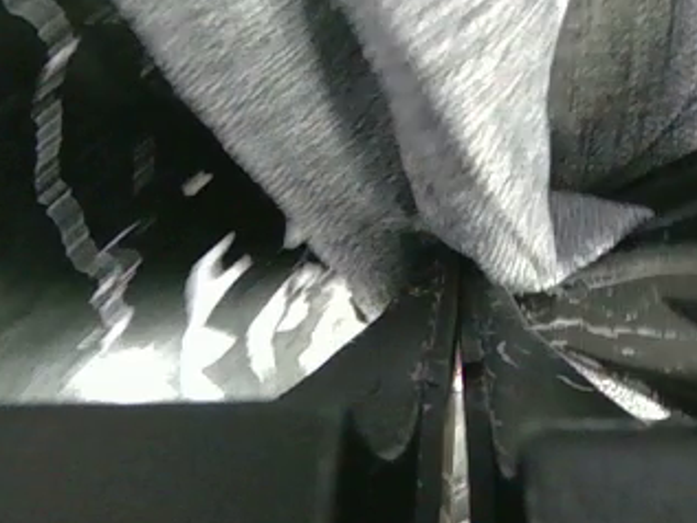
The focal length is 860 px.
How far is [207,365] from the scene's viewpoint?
0.14 metres

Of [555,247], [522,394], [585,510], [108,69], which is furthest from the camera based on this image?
[555,247]

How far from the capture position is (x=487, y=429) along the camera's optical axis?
3.06 inches

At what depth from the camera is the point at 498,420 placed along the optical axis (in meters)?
0.08

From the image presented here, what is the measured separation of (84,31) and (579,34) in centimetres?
7.3

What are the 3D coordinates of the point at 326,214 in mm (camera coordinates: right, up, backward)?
(-3, 7, -130)

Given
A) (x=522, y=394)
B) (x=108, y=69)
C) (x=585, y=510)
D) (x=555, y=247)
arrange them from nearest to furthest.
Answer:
1. (x=585, y=510)
2. (x=522, y=394)
3. (x=108, y=69)
4. (x=555, y=247)

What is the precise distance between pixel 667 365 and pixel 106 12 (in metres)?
0.09

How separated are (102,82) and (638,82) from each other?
0.08 metres

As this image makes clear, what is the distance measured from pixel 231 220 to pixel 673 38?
75mm

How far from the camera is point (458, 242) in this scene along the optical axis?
124 millimetres

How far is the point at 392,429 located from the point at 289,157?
5.7cm

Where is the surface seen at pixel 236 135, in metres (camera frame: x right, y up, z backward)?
(-0.015, 0.017, -0.118)

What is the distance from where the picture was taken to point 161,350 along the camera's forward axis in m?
0.13

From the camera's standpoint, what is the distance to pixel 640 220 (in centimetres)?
12.7

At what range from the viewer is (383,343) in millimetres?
102

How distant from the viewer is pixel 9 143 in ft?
0.35

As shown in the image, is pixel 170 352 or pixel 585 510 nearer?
pixel 585 510

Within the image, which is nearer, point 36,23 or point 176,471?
point 176,471

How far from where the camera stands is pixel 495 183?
0.382 ft

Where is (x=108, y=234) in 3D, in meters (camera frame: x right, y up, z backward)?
(-0.031, 0.004, -0.119)

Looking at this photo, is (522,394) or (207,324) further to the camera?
(207,324)

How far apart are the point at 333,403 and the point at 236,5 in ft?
0.18
